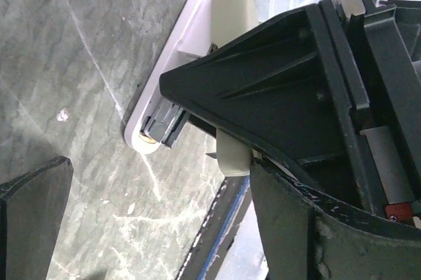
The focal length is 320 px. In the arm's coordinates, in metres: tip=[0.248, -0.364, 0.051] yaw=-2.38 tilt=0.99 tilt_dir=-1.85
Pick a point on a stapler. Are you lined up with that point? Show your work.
Stapler: pixel (173, 49)
Going straight down, the gripper lands at: (99, 137)
Offset right in the image ≈ 0.054 m
Offset up in the image ≈ 0.039 m
Image right, in the arm's axes = (cos(yaw), sin(yaw)) = (cos(-2.38), sin(-2.38)) = (-0.724, -0.690)
Image up, in the arm's axes = (-sin(yaw), cos(yaw)) = (0.690, -0.724)
Move = offset right · image right + offset up · image up = 0.054 · (-0.724, -0.690) + 0.039 · (0.690, -0.724) = (-0.012, -0.065) m
New position = tip + move = (0.248, -0.364) + (-0.012, -0.065) = (0.236, -0.429) m
Length of the move = √((-0.012)² + (-0.065)²) = 0.066 m
Lined up (within 0.02 m)? 0.066 ≥ 0.02, so no
